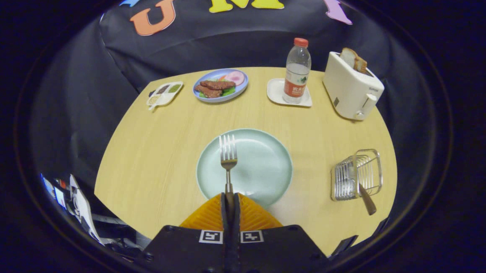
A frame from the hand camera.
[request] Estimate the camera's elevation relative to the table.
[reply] The camera is at 12.0in.
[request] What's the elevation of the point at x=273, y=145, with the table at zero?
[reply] Its height is 0.7in.
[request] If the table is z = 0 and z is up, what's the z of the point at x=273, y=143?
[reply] It's 0.8in up.
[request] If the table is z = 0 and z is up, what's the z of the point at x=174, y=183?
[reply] Its height is 0.0in.
